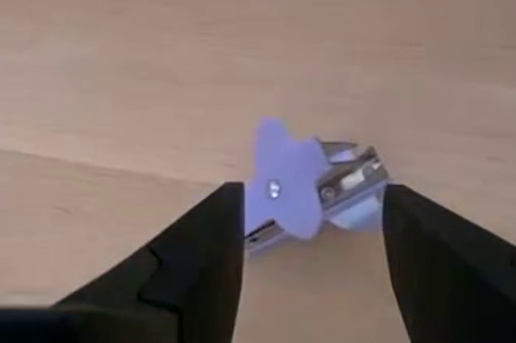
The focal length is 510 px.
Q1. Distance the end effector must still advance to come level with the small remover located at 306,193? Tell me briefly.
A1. That'd be 35 millimetres.

